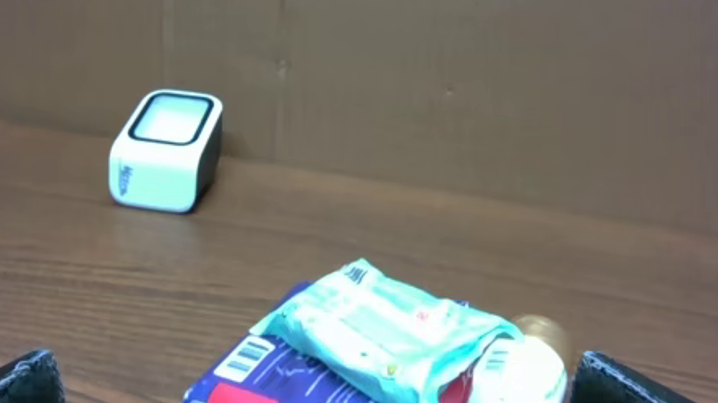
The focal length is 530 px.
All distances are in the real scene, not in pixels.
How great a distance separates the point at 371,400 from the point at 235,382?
0.231 ft

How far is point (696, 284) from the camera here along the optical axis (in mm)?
509

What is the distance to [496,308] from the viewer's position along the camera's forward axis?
1.431 feet

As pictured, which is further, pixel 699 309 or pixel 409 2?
pixel 409 2

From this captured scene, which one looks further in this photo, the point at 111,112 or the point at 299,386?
the point at 111,112

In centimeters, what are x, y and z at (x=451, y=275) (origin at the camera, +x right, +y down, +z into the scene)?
(7.9, 6.5, 46.9)

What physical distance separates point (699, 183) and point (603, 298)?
0.226m

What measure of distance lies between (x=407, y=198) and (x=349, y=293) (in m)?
0.320

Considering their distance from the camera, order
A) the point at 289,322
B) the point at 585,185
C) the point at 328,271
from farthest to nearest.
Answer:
the point at 585,185 > the point at 328,271 > the point at 289,322

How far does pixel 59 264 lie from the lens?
409 mm

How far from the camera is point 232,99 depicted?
0.630m

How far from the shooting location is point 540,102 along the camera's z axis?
0.583 m

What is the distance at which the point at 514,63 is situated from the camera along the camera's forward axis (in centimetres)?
57.0

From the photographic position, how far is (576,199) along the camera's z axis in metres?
0.621

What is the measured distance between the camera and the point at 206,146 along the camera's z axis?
51.3 cm

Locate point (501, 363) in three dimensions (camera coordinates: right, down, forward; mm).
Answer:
(83, 95, 318)

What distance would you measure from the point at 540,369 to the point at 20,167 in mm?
557

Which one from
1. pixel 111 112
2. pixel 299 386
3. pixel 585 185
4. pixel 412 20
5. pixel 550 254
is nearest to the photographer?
pixel 299 386

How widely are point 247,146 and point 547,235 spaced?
1.185 ft

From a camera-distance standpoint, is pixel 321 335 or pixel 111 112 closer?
pixel 321 335

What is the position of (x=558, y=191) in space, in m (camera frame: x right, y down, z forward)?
(0.225, -0.011, 0.620)

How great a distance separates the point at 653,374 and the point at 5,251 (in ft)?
1.669

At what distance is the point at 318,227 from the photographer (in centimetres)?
51.8
